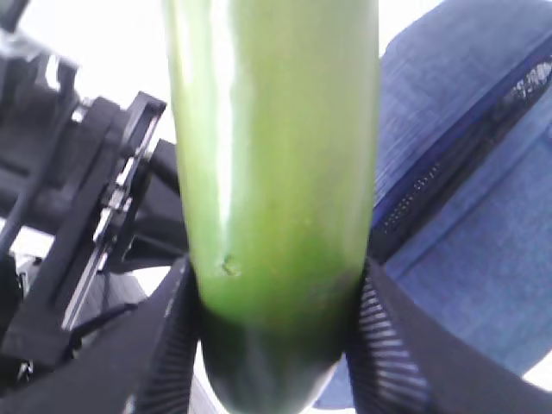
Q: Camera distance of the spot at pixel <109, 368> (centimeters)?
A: It's about 6.8 cm away.
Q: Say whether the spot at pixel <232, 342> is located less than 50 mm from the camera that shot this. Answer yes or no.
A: no
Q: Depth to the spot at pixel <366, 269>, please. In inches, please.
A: The depth is 4.1 in.
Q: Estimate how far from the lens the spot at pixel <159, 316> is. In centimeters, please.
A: Roughly 8.4 cm.
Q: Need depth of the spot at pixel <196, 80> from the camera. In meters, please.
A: Close to 0.077 m.
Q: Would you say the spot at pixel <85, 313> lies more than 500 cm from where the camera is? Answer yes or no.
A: no
